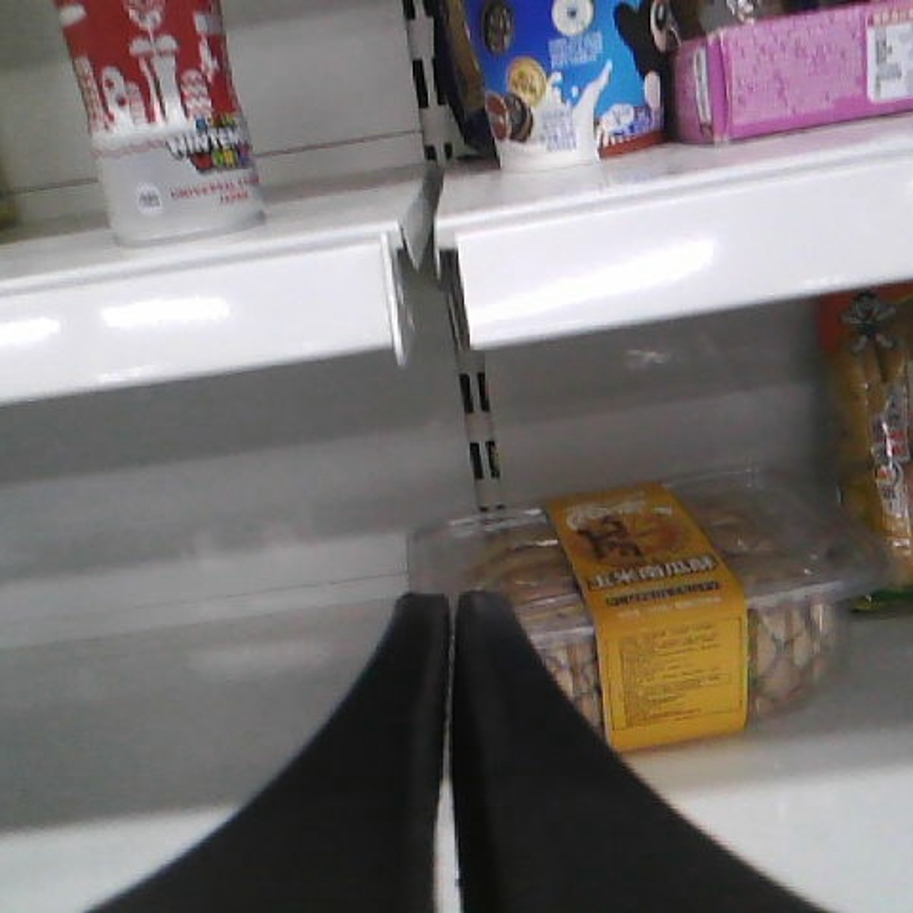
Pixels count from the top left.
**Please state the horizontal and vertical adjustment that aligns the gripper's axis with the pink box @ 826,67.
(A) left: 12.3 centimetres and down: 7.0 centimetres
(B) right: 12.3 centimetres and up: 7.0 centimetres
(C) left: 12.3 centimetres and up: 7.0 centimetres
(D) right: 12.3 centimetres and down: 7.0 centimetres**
(B) right: 12.3 centimetres and up: 7.0 centimetres

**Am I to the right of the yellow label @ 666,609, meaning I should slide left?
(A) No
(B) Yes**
(A) No

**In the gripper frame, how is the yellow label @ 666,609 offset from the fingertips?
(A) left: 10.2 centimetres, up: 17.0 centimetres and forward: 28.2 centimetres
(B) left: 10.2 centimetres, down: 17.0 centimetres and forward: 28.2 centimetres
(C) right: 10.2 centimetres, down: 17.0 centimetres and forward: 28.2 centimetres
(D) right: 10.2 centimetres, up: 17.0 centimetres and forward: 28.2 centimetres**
(C) right: 10.2 centimetres, down: 17.0 centimetres and forward: 28.2 centimetres

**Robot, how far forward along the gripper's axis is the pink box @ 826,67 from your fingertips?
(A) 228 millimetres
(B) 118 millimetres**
(A) 228 millimetres

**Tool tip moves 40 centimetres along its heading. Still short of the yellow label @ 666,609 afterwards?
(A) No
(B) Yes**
(A) No

